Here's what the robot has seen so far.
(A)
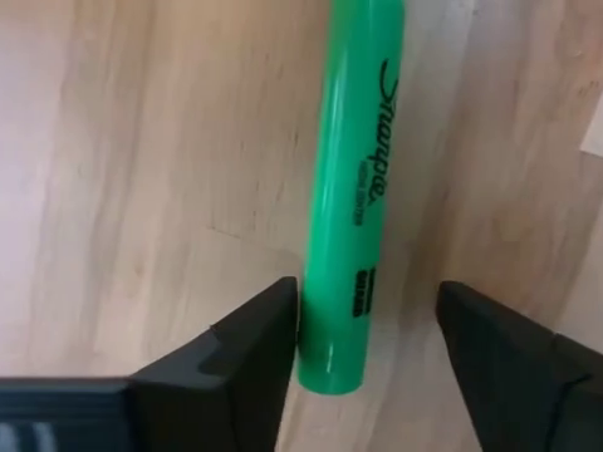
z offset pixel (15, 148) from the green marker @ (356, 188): 3.5cm
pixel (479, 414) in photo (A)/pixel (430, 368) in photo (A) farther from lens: Pixel (430, 368) in photo (A)
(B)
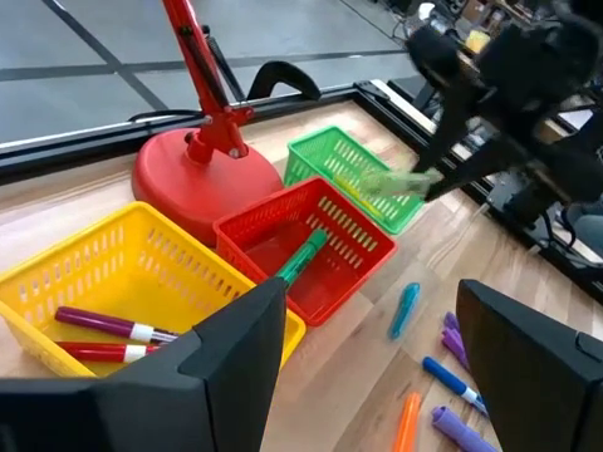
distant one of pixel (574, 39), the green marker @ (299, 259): The green marker @ (299, 259)
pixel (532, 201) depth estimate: 63.9cm
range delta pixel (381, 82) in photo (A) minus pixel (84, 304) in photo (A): -4.2cm
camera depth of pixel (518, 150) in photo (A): 9.5cm
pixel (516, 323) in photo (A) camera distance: 7.5cm
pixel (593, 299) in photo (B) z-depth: 62.4cm
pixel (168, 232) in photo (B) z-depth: 30.3cm
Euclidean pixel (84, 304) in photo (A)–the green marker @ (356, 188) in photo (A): 9.0cm
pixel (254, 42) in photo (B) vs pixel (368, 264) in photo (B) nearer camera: Pixel (368, 264) in photo (B)
